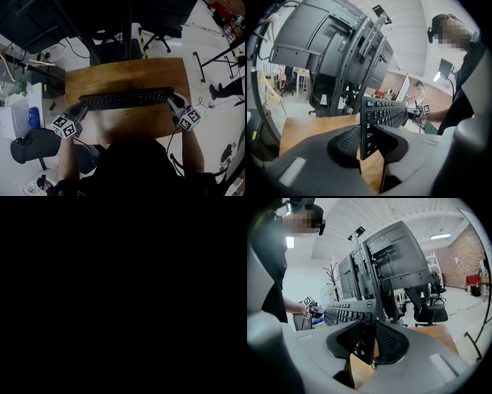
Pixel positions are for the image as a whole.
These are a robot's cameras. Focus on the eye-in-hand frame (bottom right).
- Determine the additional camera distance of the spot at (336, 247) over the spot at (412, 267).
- About 126.1 centimeters.
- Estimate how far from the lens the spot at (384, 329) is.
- About 7.2 centimeters from the camera.
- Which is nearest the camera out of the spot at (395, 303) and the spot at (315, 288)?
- That's the spot at (395, 303).
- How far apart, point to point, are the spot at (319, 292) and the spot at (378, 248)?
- My estimate is 211.0 centimeters.
